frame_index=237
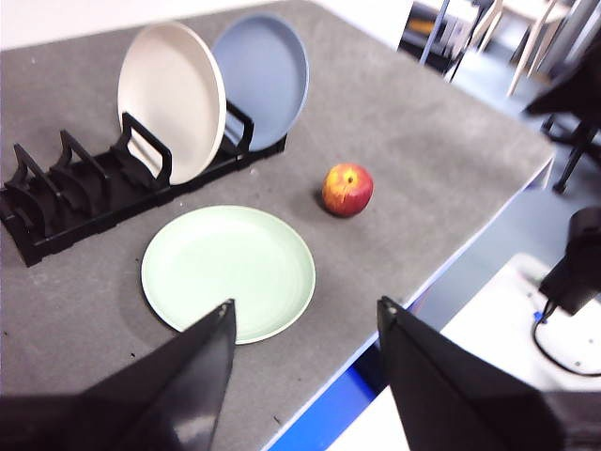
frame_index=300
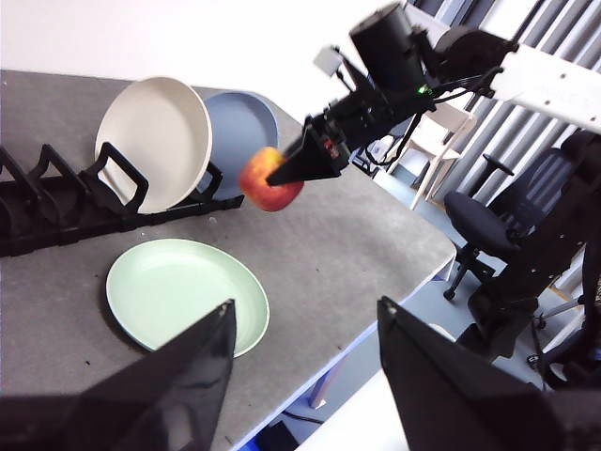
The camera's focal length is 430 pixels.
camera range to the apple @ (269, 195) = 0.499 metres
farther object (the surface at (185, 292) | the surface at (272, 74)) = The surface at (272, 74)
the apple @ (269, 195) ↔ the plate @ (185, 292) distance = 0.174 metres
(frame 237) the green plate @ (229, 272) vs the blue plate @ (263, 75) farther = The blue plate
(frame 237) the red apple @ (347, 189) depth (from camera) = 0.595 metres
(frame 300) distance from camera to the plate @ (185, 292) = 0.550 metres
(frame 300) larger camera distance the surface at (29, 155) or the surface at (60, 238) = The surface at (29, 155)
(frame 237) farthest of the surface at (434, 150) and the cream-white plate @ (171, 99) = The surface at (434, 150)
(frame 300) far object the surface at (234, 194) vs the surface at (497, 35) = The surface at (234, 194)
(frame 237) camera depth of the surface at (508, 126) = 0.937 metres
